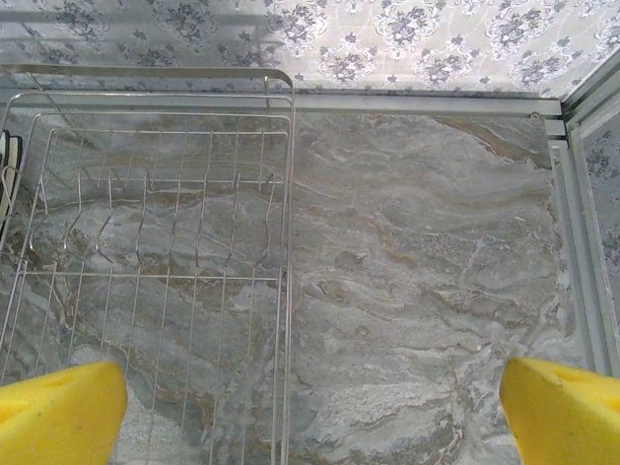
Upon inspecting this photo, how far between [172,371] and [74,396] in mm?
356

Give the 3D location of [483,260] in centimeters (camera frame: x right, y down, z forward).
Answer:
(19.5, 3.2, 43.1)

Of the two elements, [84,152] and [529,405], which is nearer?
[529,405]

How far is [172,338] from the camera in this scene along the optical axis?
408mm

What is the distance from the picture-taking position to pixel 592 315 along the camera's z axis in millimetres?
427

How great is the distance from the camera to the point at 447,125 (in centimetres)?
47.9

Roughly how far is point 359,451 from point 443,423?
8.9cm

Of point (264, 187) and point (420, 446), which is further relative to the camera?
point (264, 187)

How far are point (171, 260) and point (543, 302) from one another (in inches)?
16.33

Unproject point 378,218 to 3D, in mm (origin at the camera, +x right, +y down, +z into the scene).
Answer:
(79, -17, 445)

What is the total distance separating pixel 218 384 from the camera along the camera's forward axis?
0.40 meters

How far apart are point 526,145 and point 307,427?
1.363 ft

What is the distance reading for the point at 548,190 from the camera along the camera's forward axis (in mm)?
454

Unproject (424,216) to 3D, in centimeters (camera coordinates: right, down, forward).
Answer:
(13.2, -1.9, 44.5)

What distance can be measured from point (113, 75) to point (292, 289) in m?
0.28

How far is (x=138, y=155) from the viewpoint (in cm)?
46.7

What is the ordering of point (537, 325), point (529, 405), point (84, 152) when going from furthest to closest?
point (84, 152) → point (537, 325) → point (529, 405)

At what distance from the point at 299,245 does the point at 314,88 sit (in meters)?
0.21

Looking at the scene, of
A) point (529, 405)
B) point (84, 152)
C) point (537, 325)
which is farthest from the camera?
point (84, 152)

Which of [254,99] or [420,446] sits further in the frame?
[254,99]

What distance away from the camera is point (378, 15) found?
0.39m

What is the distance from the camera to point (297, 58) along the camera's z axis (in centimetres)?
45.0

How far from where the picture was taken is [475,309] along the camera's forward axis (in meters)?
0.42
